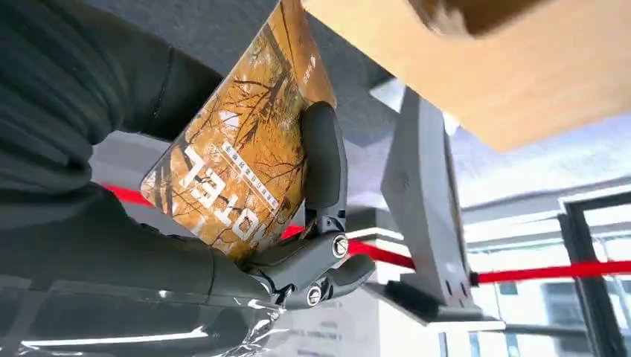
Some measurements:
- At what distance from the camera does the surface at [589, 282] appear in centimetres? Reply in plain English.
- It's about 261cm away.
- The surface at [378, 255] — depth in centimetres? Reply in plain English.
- Roughly 109cm.
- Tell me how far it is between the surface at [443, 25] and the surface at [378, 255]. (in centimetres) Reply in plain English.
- Roughly 100cm in a straight line.
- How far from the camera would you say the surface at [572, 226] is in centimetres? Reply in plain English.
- About 289cm from the camera.
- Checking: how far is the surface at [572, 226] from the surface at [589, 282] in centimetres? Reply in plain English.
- Looks like 52cm.
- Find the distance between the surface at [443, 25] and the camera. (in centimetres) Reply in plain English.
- About 16cm.
